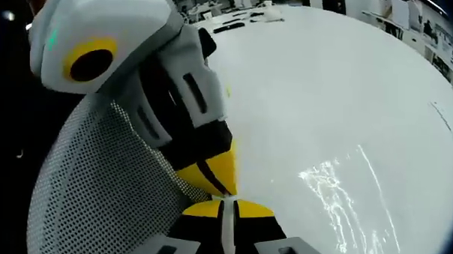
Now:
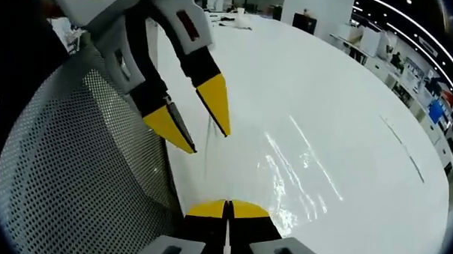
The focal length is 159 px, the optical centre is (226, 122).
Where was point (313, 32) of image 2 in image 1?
[345, 12]
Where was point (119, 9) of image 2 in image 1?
moved
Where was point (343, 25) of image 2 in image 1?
[371, 0]
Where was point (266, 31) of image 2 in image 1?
[298, 19]
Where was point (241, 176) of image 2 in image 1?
[281, 194]
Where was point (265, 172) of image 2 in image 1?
[307, 188]
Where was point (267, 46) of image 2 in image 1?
[302, 36]
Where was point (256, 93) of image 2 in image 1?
[296, 93]
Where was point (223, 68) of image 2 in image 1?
[258, 69]
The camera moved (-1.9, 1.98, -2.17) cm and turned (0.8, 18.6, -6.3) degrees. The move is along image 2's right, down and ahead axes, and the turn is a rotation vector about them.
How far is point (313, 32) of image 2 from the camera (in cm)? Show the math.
Match in image 1: (345, 12)
Lens distortion: too large to triangulate
Depth by eye: about 200.4 cm
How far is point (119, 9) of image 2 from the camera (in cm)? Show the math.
Match in image 1: it moved, so can't triangulate
Depth by eye: about 6.9 cm
